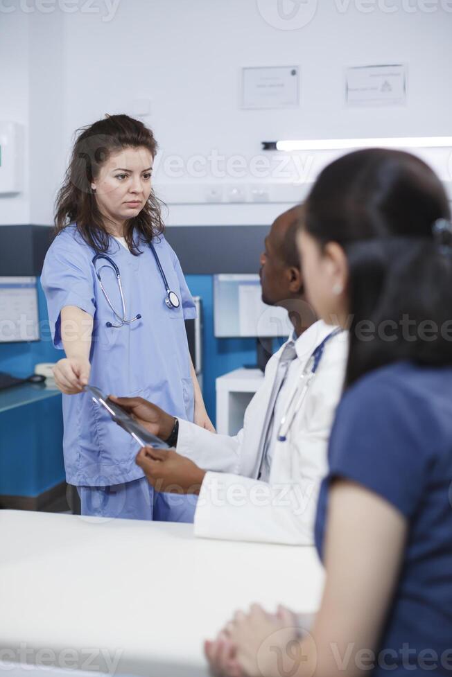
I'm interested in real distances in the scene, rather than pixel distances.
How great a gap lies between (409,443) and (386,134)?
8.49 ft

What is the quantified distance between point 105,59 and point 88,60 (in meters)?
0.08

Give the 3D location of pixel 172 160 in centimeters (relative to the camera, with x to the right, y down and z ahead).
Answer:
(-23, -78, 296)

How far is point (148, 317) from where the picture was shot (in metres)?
1.61

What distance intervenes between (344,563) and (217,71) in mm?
2758

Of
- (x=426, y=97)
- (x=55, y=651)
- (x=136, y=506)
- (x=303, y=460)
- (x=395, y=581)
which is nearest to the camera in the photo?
(x=395, y=581)

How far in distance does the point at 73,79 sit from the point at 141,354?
1.92 meters

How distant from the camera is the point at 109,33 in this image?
2983 mm

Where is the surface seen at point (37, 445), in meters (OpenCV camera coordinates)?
(-0.81, 0.46, 2.91)

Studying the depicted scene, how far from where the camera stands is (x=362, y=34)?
9.30ft

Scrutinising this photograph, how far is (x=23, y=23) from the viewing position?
282cm

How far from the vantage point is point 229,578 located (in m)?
0.84

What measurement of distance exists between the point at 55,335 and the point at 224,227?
1.53m

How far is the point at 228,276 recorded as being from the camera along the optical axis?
117 inches

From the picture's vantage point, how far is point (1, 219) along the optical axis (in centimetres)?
285

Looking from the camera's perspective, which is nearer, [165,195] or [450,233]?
[450,233]

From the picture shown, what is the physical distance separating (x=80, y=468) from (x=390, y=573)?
1.17 m

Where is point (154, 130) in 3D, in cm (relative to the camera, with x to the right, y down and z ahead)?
(-31, -91, 296)

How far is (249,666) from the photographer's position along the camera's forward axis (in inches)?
24.0

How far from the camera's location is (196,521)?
0.97 metres

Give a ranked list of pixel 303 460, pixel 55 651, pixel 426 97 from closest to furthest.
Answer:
pixel 55 651, pixel 303 460, pixel 426 97

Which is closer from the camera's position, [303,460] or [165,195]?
[303,460]

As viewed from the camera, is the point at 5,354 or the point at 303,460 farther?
the point at 5,354
